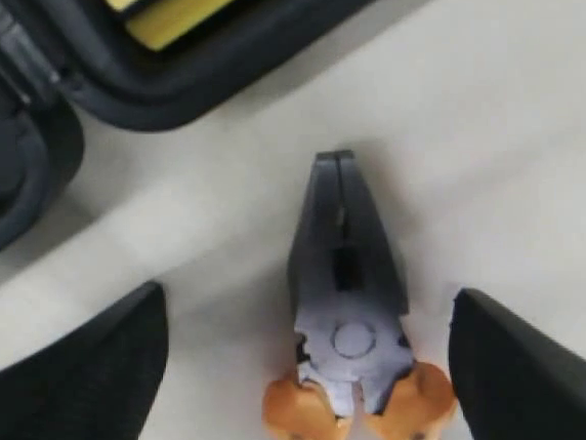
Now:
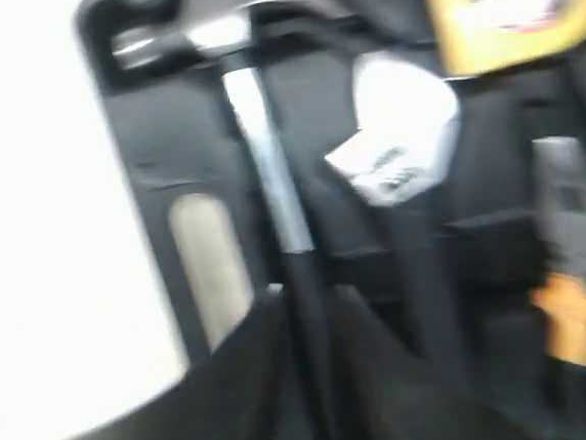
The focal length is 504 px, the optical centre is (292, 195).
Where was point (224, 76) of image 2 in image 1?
out of view
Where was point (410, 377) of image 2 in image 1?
on the gripper
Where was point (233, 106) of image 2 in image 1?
out of view
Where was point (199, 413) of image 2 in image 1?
on the gripper
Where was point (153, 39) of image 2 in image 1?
out of view
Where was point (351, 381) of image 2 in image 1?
on the gripper
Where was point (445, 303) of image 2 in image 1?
out of view
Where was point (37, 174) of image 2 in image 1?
out of view
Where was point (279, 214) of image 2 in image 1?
out of view
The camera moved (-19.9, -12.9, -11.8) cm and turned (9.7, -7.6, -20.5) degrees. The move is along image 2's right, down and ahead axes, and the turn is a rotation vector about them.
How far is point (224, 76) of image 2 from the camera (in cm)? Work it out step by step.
Same point in image 1: out of view, so can't triangulate
Depth by eye ≈ 20.3 cm
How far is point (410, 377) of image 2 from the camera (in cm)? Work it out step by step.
Same point in image 1: it moves with the camera, so can't triangulate
Depth by eye ≈ 7.8 cm
